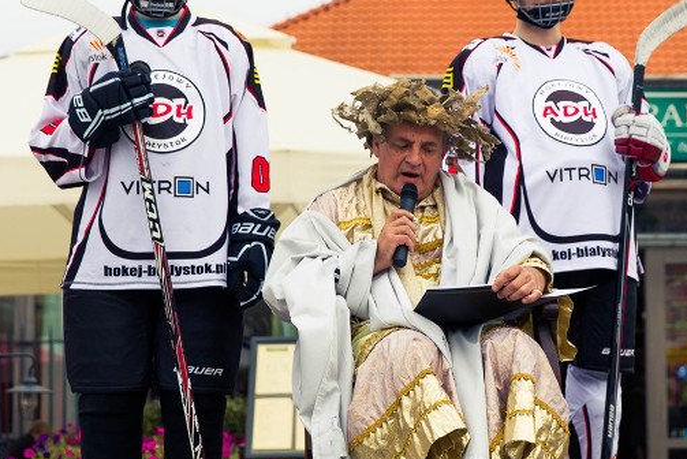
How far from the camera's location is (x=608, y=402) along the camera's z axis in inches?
195

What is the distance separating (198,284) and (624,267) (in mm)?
1301

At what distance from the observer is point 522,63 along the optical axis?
5.09 m

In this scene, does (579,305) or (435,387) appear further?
(579,305)

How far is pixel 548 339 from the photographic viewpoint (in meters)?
4.31

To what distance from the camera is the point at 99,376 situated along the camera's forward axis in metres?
4.56

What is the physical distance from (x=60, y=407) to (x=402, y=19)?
6734mm

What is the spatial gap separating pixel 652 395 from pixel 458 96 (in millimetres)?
9876

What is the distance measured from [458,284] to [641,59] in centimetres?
111

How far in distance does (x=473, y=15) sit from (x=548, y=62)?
13.4 meters

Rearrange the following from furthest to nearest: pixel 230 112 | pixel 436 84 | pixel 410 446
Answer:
1. pixel 436 84
2. pixel 230 112
3. pixel 410 446

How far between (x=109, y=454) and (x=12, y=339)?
994cm

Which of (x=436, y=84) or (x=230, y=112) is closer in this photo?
(x=230, y=112)

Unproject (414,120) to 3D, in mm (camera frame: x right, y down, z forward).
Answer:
(188, -288, 4396)

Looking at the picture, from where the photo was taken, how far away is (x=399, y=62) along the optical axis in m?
17.3

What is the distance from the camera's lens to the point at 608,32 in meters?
17.8

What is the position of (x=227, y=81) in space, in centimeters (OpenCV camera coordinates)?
(-33, -42, 472)

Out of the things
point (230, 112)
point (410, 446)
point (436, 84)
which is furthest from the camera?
point (436, 84)

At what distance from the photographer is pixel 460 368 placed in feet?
13.7

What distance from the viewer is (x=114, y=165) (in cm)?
461

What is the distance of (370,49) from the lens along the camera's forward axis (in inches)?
701

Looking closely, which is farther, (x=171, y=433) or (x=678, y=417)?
(x=678, y=417)

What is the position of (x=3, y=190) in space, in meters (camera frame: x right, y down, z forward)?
(-1.41, -0.16, 6.95)
